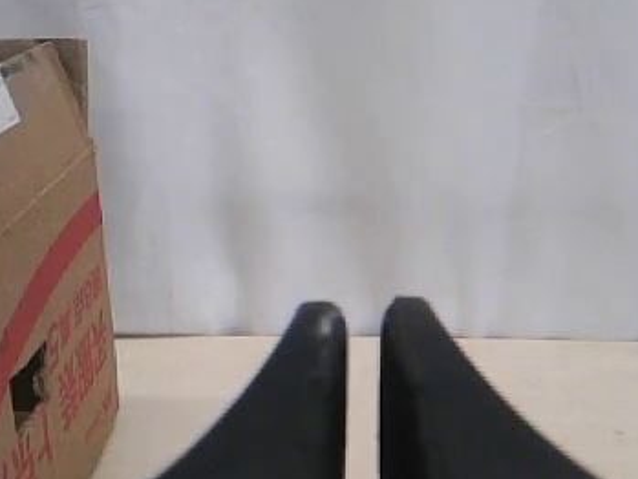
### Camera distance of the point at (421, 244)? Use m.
0.685 metres or so.

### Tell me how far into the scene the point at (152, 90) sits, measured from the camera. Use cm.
Depth: 65.6 centimetres.

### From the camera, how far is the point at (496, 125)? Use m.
Roughly 0.647 metres from the viewpoint.

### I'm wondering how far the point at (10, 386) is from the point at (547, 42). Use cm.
Best guess: 41.4 centimetres.

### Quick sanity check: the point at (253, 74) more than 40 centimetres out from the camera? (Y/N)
Y.

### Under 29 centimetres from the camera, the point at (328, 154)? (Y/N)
N.

